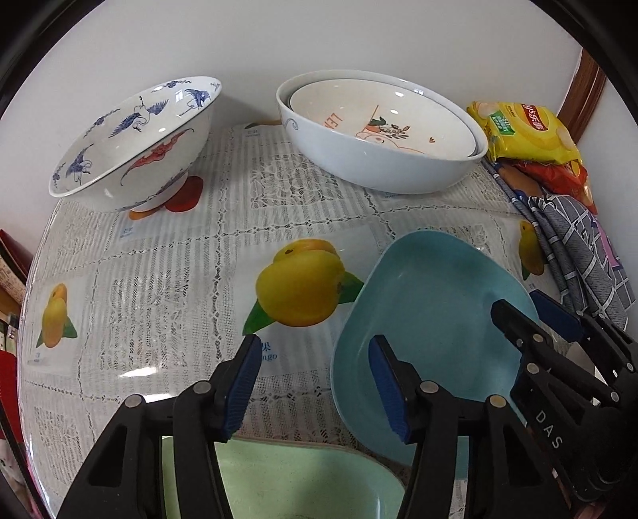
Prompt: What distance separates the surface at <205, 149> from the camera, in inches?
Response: Close to 8.9 inches.

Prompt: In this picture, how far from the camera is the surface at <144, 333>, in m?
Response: I'd say 0.135 meters.

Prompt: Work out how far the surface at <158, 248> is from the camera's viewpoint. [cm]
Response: Depth: 16.6 centimeters.

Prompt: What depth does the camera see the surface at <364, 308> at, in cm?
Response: Close to 13.0 centimeters.

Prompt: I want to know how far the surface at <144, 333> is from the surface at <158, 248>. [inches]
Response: Around 2.7 inches, point to point.

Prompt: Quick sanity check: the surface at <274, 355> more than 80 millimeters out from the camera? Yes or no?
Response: yes

